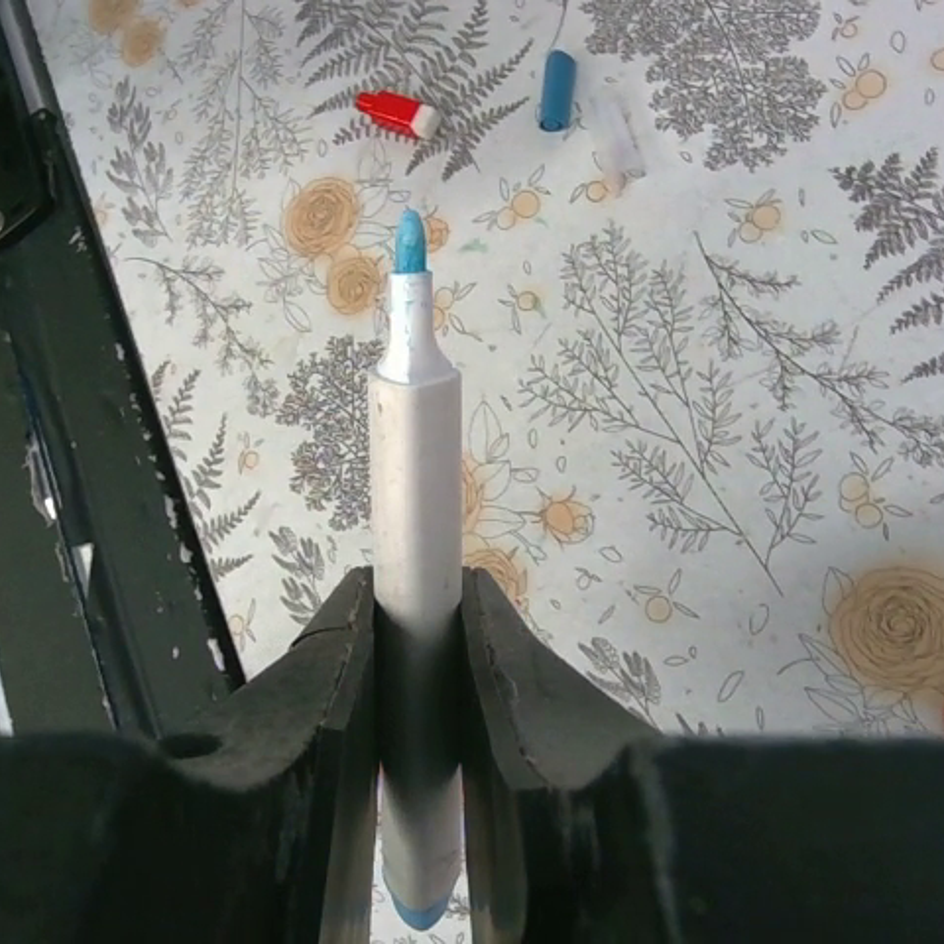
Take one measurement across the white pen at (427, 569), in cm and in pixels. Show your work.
Physical span ~ 1.2 cm
Edges: (375, 570), (461, 569)
Span in pixels = sqrt((461 - 375)**2 + (570 - 569)**2) = 86 px
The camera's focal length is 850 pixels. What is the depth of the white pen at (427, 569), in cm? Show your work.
Distance from the camera = focal length * physical span / span in pixels = 850 * 1.2 / 86 = 11.9 cm
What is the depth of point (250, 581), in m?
0.370
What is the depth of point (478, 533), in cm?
33.3
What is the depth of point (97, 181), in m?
0.456
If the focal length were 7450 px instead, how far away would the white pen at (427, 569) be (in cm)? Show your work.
Distance from the camera = focal length * physical span / span in pixels = 7450 * 1.2 / 86 = 104.0 cm
